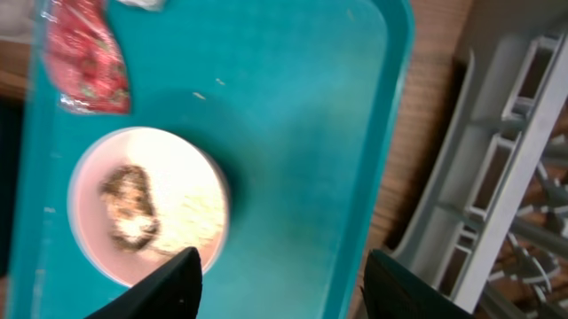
Measured from the fingertips, the small pinkish bowl @ (180, 168) is 16.1 centimeters away.
